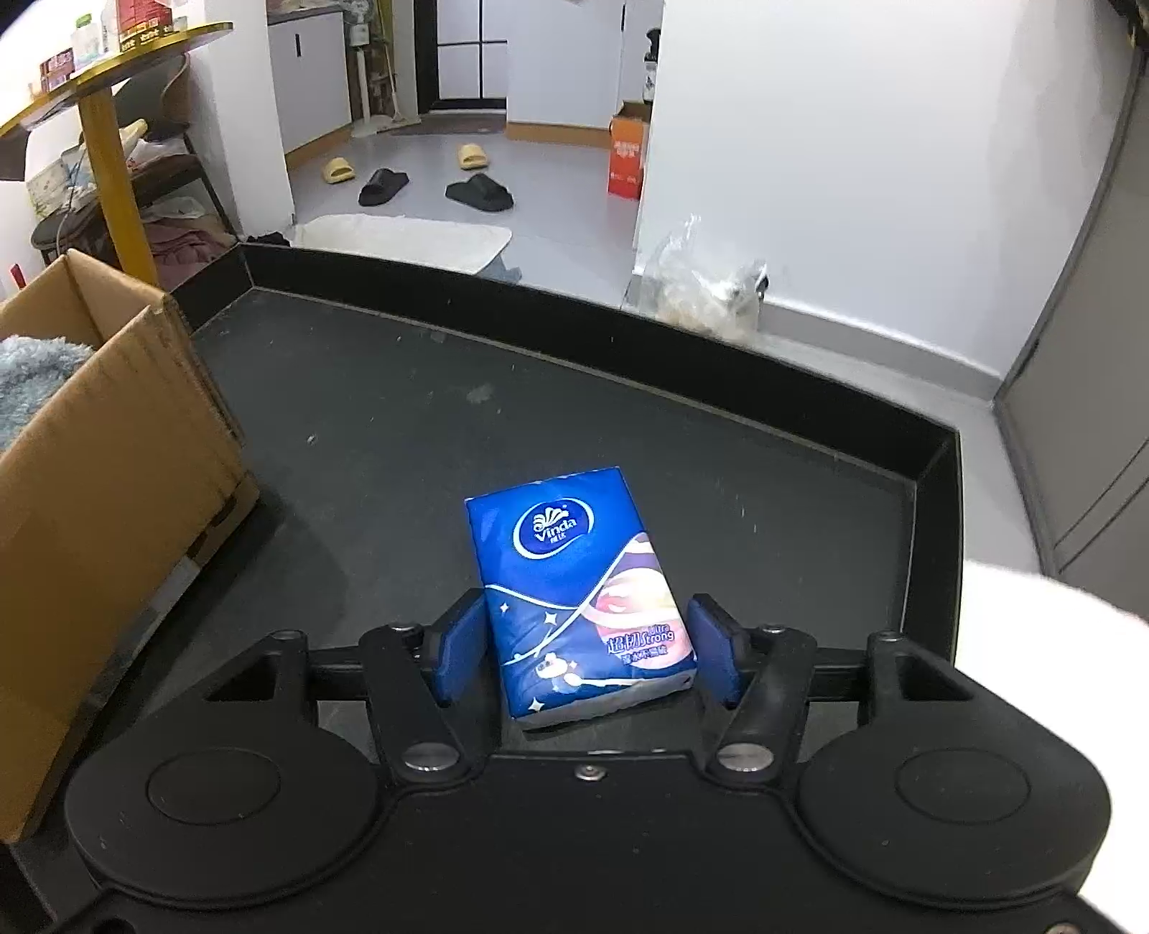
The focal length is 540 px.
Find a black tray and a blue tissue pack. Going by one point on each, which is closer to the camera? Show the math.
Black tray: pixel (403, 431), depth ~ 20.3 cm
Blue tissue pack: pixel (574, 589), depth ~ 12.8 cm
Compare the depths: 12.8 < 20.3
Closer: blue tissue pack
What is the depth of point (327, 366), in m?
0.23
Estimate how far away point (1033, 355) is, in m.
0.82
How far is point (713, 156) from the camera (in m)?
0.81
